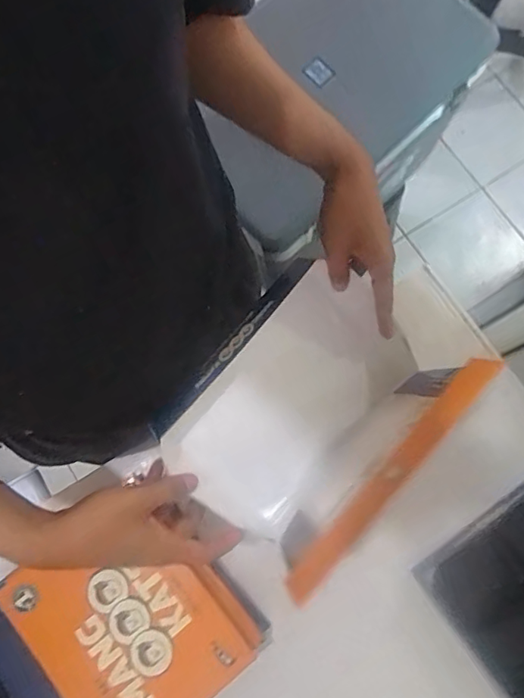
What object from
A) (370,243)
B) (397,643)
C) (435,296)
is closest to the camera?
(370,243)

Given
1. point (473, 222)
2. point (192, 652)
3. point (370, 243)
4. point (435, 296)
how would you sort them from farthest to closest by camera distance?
point (473, 222) > point (435, 296) > point (192, 652) > point (370, 243)

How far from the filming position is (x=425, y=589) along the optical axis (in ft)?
2.01

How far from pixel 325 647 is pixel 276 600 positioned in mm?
77

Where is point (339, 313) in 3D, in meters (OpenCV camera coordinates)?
(0.081, -0.037, 0.540)

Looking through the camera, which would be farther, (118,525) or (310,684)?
(310,684)

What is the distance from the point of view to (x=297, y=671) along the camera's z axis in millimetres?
614

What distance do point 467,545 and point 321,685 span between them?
0.24 meters

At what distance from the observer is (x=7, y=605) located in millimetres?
536

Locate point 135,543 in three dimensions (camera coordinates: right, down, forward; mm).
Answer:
(-103, 160, 426)

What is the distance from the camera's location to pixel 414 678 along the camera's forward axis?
0.59m

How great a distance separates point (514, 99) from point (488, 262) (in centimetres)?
57.9

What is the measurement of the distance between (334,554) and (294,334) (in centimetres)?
23.8

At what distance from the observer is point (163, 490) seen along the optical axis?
45.6cm

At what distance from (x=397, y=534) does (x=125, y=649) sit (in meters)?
0.33

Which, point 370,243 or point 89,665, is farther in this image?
point 89,665

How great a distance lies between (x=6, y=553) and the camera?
15.22 inches

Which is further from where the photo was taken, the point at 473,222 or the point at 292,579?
the point at 473,222

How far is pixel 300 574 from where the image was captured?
0.36m

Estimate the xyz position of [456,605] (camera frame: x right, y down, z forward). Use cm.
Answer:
(22.7, 30.0, 60.7)

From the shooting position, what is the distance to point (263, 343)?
0.53 m

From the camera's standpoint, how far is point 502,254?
1618 mm

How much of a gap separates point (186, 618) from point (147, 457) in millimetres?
182
